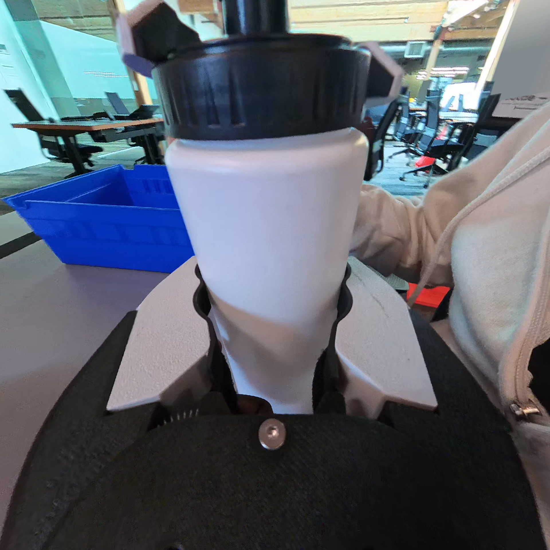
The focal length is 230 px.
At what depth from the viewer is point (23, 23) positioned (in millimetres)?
3504

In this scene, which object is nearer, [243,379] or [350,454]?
[350,454]

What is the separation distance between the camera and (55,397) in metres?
0.19

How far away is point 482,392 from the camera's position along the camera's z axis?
0.06 m

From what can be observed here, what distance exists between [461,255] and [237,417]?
21.3 centimetres

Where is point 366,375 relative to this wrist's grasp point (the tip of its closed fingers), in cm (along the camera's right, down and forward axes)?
(2.6, 3.8, -7.9)

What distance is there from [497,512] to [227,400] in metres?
0.14

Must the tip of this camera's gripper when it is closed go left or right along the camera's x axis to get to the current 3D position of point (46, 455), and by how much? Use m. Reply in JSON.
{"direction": "left", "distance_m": 0.048}

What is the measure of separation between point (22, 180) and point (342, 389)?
4.94 metres

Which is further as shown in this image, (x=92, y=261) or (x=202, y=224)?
(x=92, y=261)

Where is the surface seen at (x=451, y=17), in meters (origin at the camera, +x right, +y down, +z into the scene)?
(3.598, -5.237, 4.701)

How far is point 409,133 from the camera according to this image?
3592 mm

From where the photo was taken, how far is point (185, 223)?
83 millimetres

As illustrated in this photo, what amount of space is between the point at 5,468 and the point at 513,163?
0.43m

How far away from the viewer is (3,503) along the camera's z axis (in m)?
0.14

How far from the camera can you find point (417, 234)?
0.27 metres

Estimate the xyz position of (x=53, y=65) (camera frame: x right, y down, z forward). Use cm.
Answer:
(-361.6, -341.5, 376.1)

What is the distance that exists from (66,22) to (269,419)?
6552 millimetres

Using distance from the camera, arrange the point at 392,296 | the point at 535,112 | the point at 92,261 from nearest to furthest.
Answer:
the point at 392,296 < the point at 535,112 < the point at 92,261

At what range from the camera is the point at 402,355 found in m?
0.07

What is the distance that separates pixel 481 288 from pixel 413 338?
124mm

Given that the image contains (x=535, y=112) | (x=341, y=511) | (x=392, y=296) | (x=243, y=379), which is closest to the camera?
(x=341, y=511)

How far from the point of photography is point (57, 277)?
32.4 centimetres

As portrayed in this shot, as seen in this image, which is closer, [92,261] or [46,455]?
[46,455]

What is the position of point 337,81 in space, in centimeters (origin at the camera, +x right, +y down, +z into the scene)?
(1.5, -4.6, 5.5)

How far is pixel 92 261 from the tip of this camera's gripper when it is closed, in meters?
0.33

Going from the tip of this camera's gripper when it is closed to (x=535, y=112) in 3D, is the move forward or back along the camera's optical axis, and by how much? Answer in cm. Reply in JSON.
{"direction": "forward", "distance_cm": 6.5}
